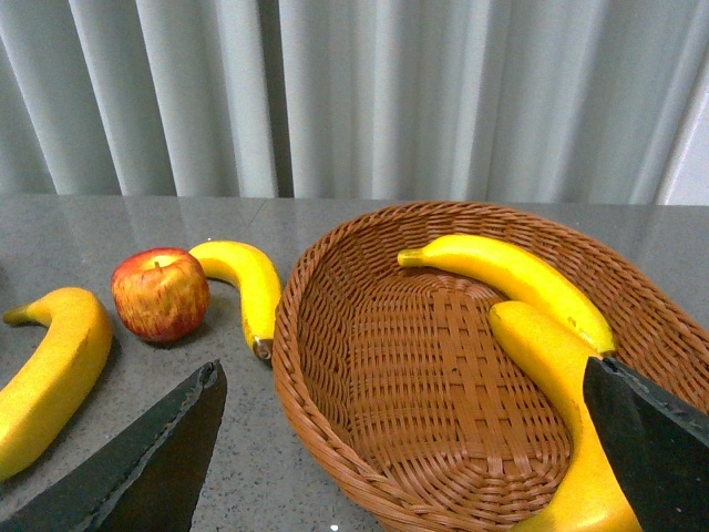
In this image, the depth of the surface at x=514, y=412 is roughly 276 millimetres.
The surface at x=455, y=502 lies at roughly 225 millimetres from the camera.
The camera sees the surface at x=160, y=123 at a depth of 632 millimetres.
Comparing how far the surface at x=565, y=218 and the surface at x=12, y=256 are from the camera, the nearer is the surface at x=12, y=256.
